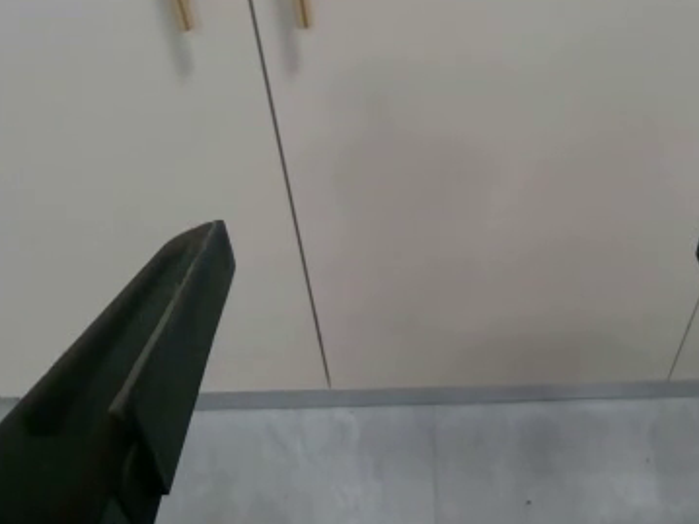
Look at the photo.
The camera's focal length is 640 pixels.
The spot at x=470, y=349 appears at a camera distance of 69.2 cm.
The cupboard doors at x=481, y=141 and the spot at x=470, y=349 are 26.8 cm apart.
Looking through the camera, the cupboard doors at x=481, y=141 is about 51.1 cm away.
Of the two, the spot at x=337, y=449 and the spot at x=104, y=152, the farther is the spot at x=337, y=449.
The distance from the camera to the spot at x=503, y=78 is 47.2 cm.
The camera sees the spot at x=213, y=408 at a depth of 87.3 cm.
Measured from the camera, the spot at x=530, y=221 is 56.4 cm away.
